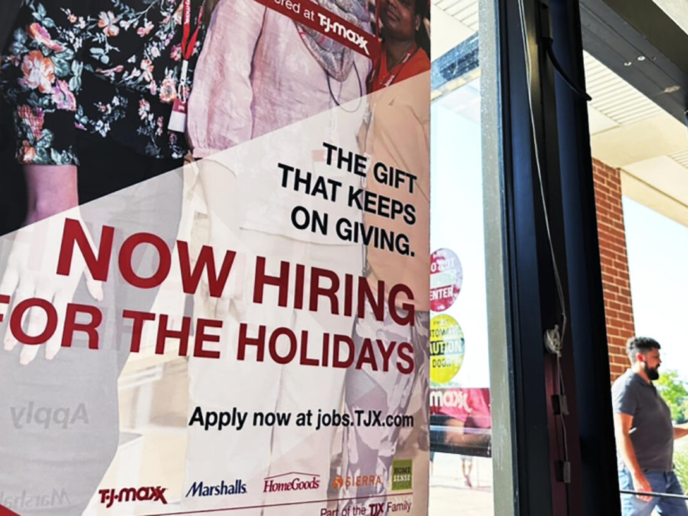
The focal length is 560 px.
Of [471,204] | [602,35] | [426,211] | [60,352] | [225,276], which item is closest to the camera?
[60,352]

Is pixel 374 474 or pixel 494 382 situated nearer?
pixel 374 474

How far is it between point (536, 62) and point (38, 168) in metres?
1.08

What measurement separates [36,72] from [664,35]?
1.97 m

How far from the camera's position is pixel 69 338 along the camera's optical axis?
2.10ft

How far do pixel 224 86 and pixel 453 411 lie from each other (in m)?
0.76

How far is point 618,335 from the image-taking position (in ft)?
8.70

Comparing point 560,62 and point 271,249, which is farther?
point 560,62

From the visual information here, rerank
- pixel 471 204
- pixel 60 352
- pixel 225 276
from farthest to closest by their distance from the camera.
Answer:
pixel 471 204, pixel 225 276, pixel 60 352

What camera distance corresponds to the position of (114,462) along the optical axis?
648mm

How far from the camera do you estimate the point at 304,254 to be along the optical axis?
856mm

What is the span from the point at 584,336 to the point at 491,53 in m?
0.70

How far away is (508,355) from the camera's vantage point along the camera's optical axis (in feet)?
3.79

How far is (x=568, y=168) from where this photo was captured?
4.63ft

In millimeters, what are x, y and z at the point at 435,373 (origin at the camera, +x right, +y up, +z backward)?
(183, -231, -1123)

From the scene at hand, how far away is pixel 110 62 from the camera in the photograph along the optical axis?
2.36 feet

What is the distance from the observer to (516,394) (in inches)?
44.4

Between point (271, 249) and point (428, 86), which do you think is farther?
point (428, 86)

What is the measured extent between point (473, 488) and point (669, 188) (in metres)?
2.50

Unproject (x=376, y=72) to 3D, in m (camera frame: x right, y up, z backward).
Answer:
(0.06, 0.34, -1.01)

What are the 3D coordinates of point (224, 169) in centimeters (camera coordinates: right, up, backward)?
(-17, 12, -79)

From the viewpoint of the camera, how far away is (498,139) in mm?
1277

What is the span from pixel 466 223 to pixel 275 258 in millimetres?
578
